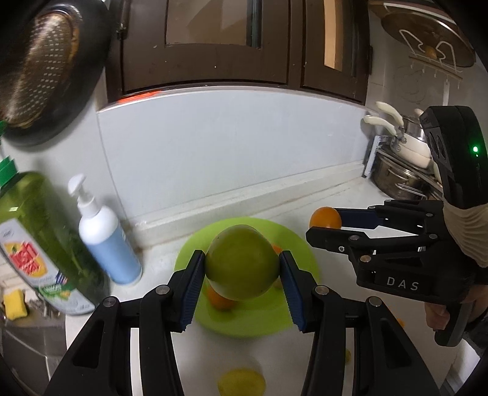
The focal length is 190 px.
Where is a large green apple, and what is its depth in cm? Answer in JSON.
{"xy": [242, 262], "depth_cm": 9.6}
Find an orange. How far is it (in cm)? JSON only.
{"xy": [325, 216], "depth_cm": 15.5}
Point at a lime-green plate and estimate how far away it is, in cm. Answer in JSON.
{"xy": [302, 253], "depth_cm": 29.4}
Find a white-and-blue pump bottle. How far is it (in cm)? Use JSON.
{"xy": [105, 241], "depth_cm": 18.1}
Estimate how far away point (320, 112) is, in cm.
35.3
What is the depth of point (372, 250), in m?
0.10
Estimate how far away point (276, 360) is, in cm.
17.1
